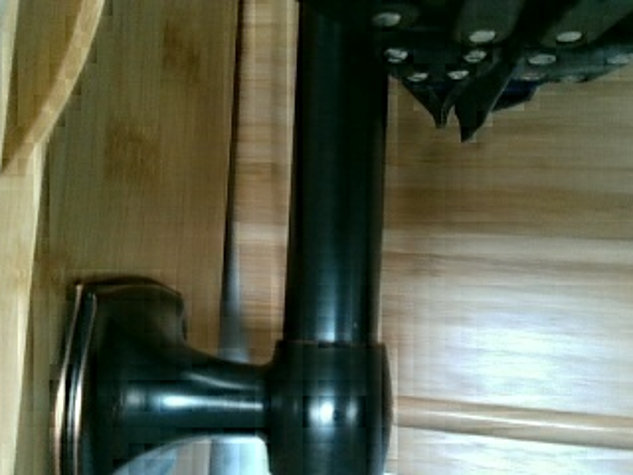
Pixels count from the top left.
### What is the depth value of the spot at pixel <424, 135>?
about 208 millimeters

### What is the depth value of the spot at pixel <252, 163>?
about 211 millimeters

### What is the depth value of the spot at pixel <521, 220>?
about 199 millimeters

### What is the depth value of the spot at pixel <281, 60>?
about 212 millimeters

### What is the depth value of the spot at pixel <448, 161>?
about 206 millimeters

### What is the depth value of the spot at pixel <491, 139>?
about 204 millimeters

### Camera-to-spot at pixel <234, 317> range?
about 206 millimeters

